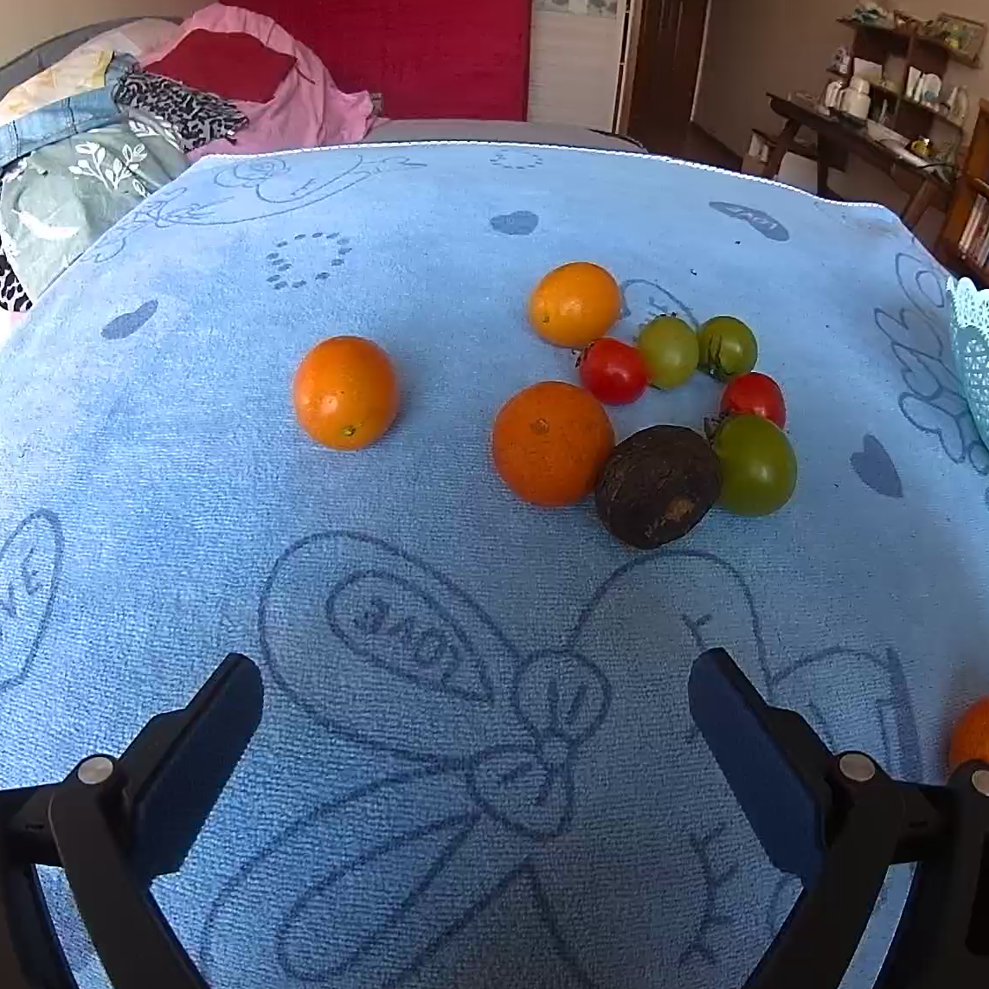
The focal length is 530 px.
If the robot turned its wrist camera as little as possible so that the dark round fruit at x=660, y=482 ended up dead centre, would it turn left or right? right
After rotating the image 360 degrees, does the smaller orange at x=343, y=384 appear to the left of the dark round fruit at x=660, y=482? yes
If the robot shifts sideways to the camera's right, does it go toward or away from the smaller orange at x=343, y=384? away from
